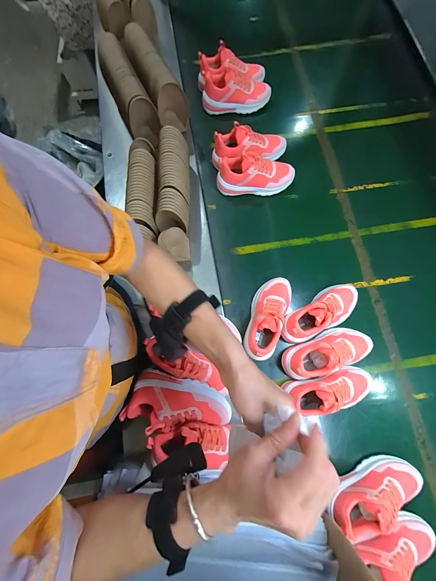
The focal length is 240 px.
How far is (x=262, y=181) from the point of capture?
0.646m

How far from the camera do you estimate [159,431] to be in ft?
1.484

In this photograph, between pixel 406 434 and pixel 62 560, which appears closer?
pixel 62 560

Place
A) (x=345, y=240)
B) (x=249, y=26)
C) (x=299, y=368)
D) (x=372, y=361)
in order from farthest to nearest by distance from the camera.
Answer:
(x=249, y=26) → (x=345, y=240) → (x=372, y=361) → (x=299, y=368)

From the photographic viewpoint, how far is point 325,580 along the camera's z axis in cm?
34.9

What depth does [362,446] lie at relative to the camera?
538mm

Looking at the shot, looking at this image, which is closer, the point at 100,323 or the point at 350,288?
the point at 100,323

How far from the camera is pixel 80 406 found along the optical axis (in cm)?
24.4

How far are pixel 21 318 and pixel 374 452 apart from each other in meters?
0.692

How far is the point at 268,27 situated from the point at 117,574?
142.0cm

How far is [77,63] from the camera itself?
1.388 m

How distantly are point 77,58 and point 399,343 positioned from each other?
2.045 meters

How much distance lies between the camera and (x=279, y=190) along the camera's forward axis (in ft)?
2.210

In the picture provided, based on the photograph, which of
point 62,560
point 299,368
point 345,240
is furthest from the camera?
point 345,240

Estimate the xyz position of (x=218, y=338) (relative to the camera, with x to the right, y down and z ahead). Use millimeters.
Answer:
(0, 60, 298)

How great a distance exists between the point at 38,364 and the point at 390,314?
27.91 inches

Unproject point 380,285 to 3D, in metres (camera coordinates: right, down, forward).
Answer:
(0.414, -0.012, 0.614)

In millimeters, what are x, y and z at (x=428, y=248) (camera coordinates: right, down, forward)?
(553, -109, 633)

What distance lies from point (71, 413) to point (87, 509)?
0.501 feet

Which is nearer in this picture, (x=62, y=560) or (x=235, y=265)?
(x=62, y=560)

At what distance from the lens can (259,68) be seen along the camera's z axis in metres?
0.744

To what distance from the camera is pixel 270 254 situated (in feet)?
2.134

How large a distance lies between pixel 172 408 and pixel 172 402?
11 mm
